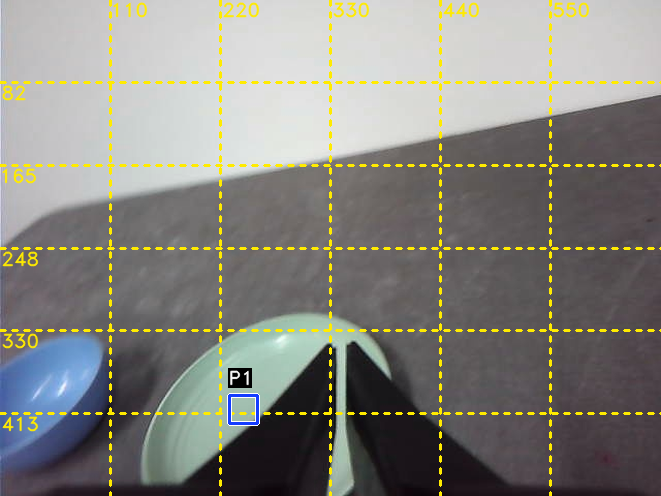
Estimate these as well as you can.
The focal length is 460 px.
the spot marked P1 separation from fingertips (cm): 30.8
